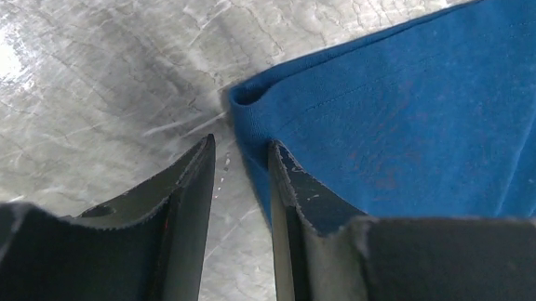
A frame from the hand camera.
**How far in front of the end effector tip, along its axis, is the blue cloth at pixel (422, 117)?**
about 4.1 cm

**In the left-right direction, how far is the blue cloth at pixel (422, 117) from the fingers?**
9.7 cm to the right

